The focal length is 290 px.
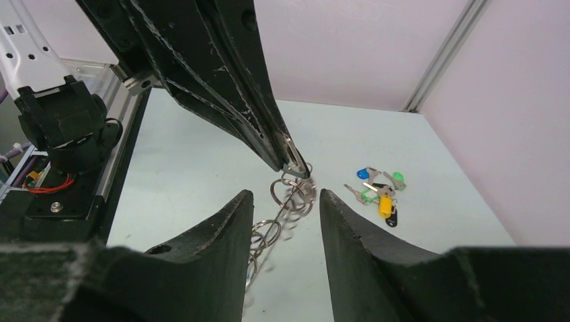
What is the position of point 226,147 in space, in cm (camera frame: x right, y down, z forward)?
(-11.7, -2.9, 56.0)

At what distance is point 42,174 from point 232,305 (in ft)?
1.626

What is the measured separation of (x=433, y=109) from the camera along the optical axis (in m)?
0.779

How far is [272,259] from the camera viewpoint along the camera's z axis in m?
0.423

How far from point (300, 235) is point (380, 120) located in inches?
16.58

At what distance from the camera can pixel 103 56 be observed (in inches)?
25.35

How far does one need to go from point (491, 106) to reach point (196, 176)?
0.624 m

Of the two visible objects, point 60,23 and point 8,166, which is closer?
point 8,166

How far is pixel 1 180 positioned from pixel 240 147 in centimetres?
36.0

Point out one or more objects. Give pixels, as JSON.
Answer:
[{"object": "blurred keyring", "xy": [290, 200]}]

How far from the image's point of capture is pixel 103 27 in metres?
0.115

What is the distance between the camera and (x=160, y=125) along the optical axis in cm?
56.2

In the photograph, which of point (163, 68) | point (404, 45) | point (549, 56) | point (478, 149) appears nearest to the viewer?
point (163, 68)

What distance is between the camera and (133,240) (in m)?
0.398

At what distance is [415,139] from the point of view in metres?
0.715

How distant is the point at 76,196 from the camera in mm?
412

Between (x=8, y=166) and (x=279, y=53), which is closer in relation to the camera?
(x=8, y=166)

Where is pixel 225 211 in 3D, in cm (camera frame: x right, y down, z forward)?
(-2.3, 1.9, 10.9)
